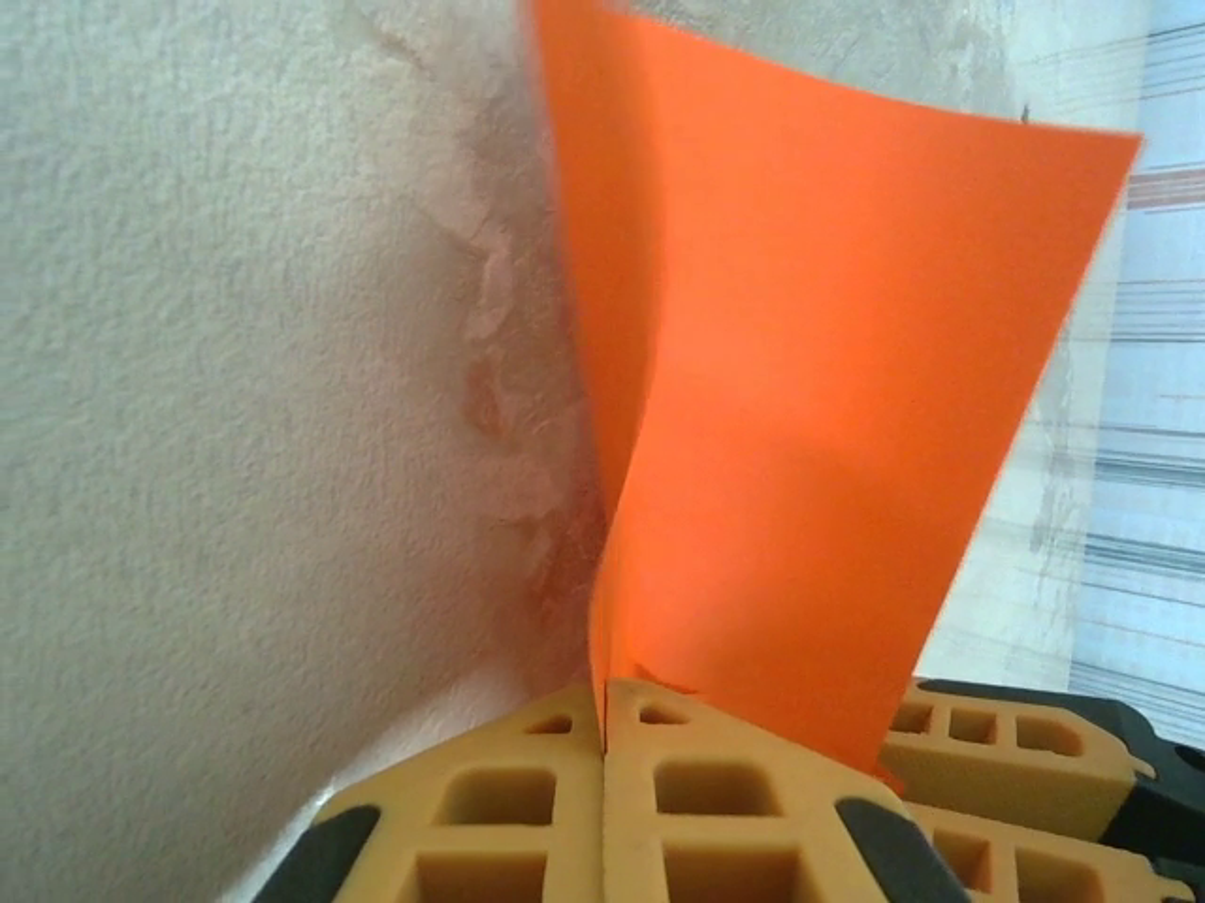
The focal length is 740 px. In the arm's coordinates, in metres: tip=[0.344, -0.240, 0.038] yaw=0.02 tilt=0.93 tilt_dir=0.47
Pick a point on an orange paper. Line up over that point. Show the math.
Orange paper: at (825, 273)
Where the gripper would land: (486, 669)
Error right in the picture: about 0.038 m
Error up in the picture: about 0.058 m
Picture right, in the arm's axes = (cos(yaw), sin(yaw)) = (cos(0.02), sin(0.02)) = (1.000, 0.020)
Picture up, in the arm's axes = (-sin(yaw), cos(yaw)) = (-0.020, 1.000)
Move = error right * picture right + error up * picture up = 0.038 * (1.000, 0.020) + 0.058 * (-0.020, 1.000) = (0.037, 0.059) m
New position = tip + move = (0.344, -0.240) + (0.037, 0.059) = (0.381, -0.181) m
Length of the move = sqrt(0.037^2 + 0.059^2) = 0.070 m
Lined up before moving (within 0.02 m)? 0.070 >= 0.02, so no
